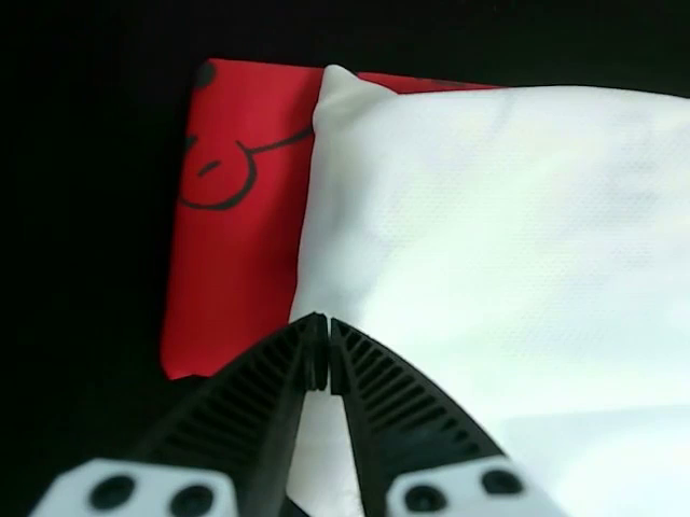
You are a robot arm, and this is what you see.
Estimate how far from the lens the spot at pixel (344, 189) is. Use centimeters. 15.0 cm.
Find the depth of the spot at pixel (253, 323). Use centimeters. 16.4 cm.
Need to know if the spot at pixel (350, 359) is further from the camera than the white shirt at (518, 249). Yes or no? No.
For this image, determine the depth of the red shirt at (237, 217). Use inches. 6.5 in.
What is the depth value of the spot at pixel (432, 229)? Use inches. 6.0 in.
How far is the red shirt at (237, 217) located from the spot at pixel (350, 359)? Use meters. 0.076 m.
